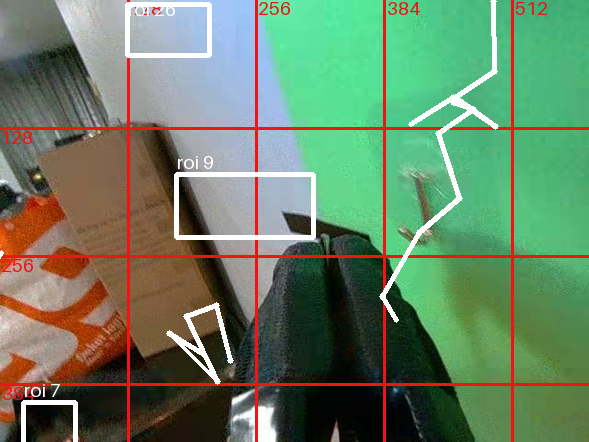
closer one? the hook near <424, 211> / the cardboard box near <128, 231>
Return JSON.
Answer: {"result": "hook"}
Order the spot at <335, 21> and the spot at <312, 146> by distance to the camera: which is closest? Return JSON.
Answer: {"result": "spot at <335, 21>"}
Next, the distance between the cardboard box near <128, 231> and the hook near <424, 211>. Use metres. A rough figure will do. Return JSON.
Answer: {"result_m": 0.61}
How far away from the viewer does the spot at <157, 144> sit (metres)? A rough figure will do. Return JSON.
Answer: {"result_m": 0.68}
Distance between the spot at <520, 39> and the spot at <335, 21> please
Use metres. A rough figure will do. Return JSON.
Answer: {"result_m": 0.07}
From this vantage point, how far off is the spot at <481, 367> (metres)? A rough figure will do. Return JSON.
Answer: {"result_m": 0.14}
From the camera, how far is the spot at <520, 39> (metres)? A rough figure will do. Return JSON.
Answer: {"result_m": 0.08}
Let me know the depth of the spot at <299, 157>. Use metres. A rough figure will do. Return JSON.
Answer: {"result_m": 0.22}
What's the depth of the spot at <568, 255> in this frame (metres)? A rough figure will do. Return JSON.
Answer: {"result_m": 0.09}
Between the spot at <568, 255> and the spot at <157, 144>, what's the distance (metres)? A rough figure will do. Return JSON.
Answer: {"result_m": 0.68}
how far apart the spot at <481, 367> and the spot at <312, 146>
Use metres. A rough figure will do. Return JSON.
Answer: {"result_m": 0.13}
